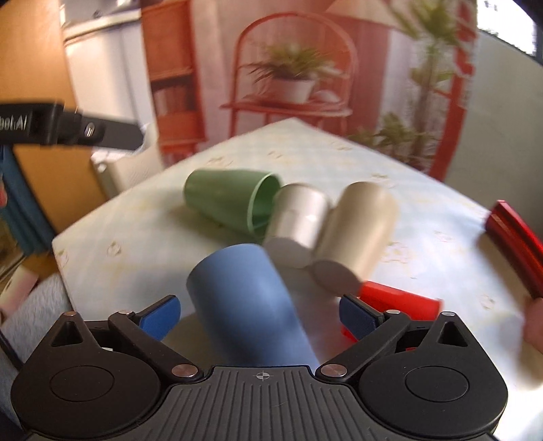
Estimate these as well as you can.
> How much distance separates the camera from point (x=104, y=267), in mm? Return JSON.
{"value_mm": 258}
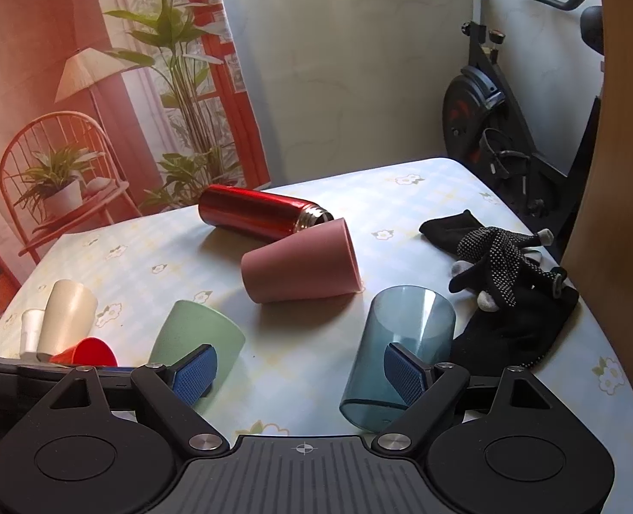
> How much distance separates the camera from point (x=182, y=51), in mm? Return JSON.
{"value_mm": 794}
